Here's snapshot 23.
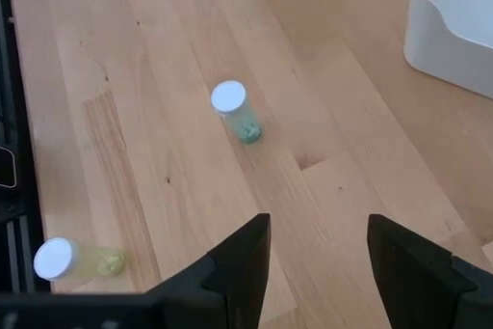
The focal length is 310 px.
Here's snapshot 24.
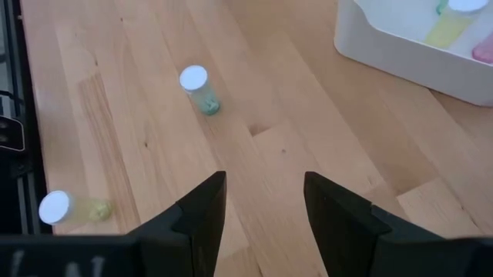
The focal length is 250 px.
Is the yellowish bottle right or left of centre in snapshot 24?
Left
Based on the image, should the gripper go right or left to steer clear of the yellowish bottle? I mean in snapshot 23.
Right
